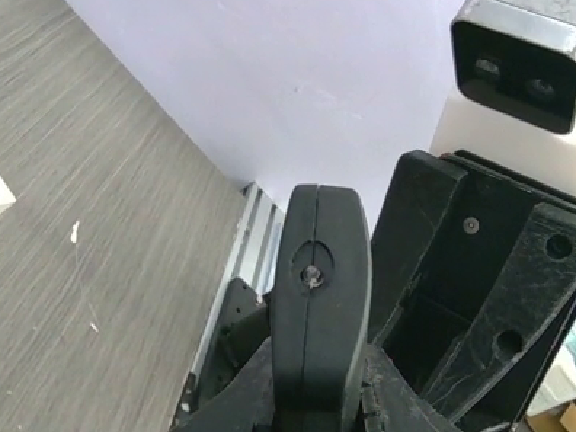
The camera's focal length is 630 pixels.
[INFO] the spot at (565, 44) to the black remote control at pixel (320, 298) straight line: 12.6 centimeters.
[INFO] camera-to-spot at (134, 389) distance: 50.1 centimeters.
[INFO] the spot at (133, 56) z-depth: 78.8 centimeters.
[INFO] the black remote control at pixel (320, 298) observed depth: 8.4 centimeters.
